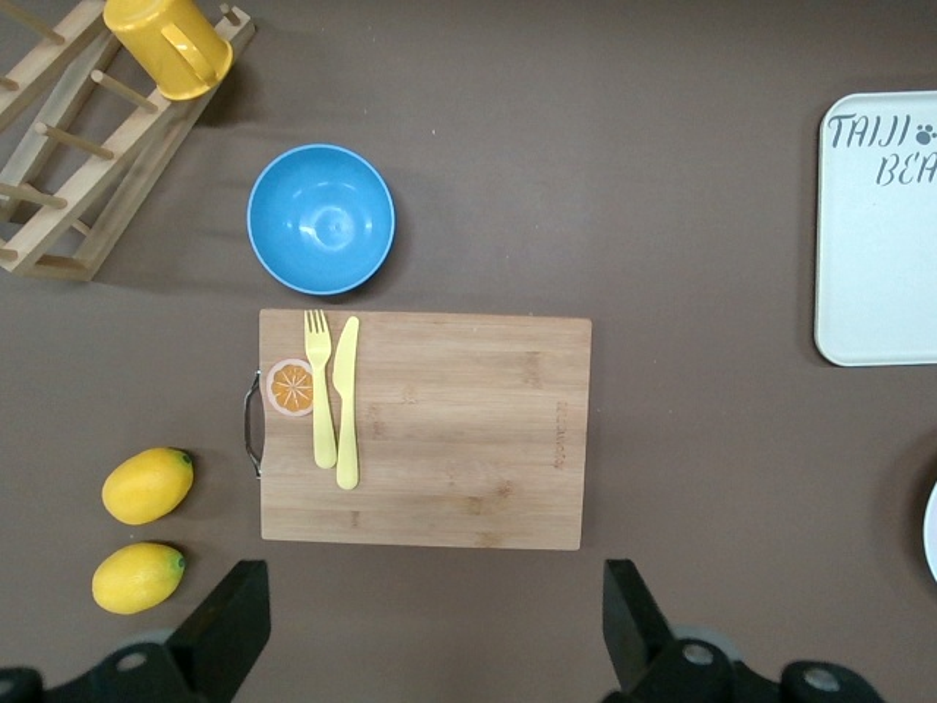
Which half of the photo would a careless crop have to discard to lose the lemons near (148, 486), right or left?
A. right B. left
B
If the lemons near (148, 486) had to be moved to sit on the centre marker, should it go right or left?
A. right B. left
A
